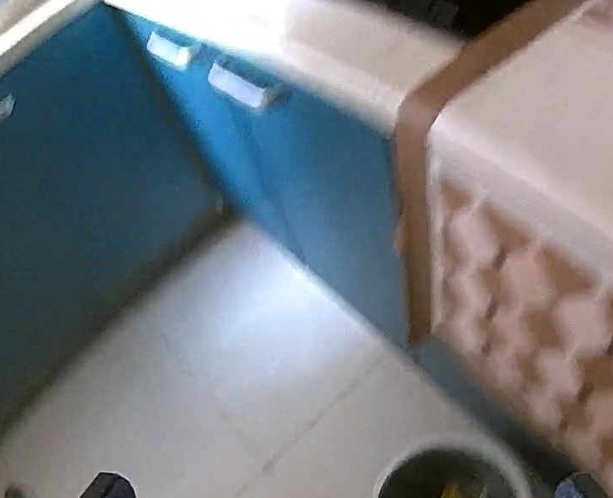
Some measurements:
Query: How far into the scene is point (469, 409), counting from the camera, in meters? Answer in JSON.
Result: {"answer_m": 0.873}
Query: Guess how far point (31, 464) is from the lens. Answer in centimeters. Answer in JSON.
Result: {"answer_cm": 113.4}
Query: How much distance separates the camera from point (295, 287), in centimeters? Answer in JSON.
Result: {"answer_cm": 123.2}
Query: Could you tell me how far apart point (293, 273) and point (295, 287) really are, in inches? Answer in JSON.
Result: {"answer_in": 1.5}
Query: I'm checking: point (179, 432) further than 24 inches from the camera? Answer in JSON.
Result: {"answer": true}
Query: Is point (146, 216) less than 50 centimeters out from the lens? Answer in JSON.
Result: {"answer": false}
